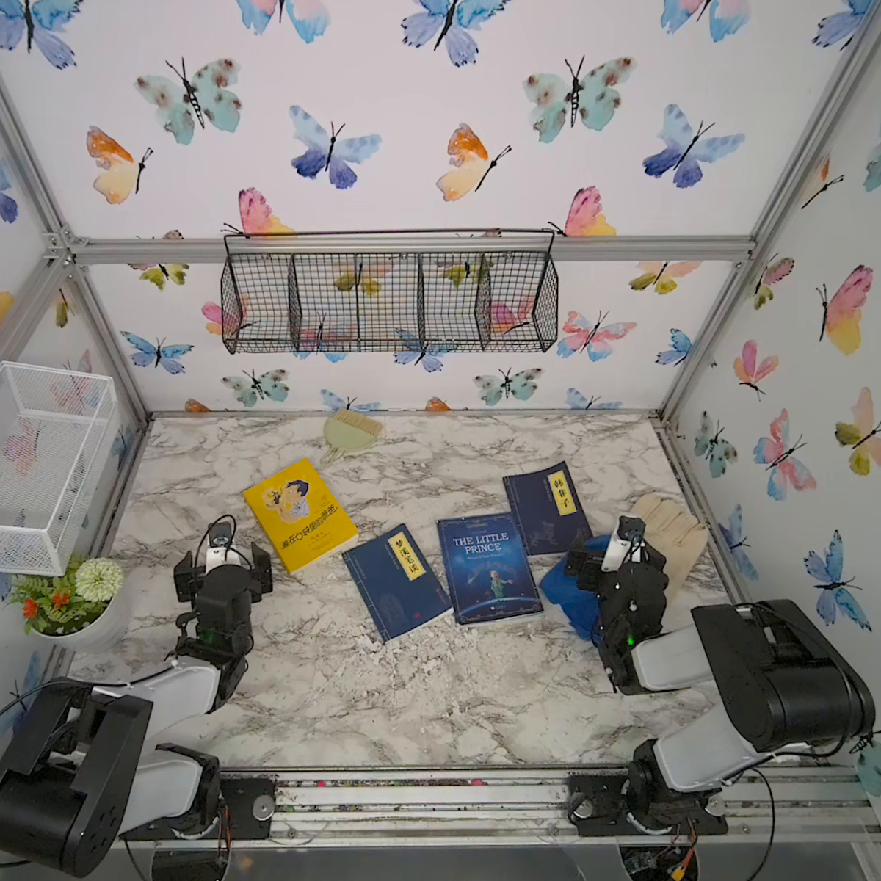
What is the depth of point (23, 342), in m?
0.82
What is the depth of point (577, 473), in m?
1.13
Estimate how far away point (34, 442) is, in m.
0.92
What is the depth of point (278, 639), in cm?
90.9
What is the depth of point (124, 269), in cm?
100.2
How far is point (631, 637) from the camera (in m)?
0.74
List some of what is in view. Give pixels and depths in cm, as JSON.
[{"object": "dark blue horse-cover book", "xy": [545, 504], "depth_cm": 106.9}, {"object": "dark blue Chinese book", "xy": [402, 595], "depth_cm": 94.3}, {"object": "blue Little Prince book", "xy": [490, 577], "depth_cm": 96.8}, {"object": "blue cloth", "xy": [560, 586], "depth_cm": 94.4}, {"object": "potted flower plant", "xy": [83, 606], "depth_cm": 79.0}, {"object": "green scrub brush", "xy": [346, 432], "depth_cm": 120.3}]
